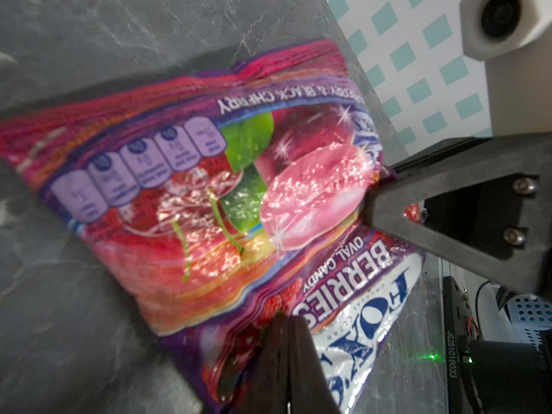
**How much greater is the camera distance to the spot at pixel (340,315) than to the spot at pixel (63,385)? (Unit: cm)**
Approx. 3.5 centimetres

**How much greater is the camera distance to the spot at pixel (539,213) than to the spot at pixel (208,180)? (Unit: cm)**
Approx. 2.0 centimetres

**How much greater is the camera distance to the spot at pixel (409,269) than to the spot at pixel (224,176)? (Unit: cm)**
Approx. 3.8 centimetres

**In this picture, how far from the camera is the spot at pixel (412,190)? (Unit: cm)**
Approx. 10.3 centimetres

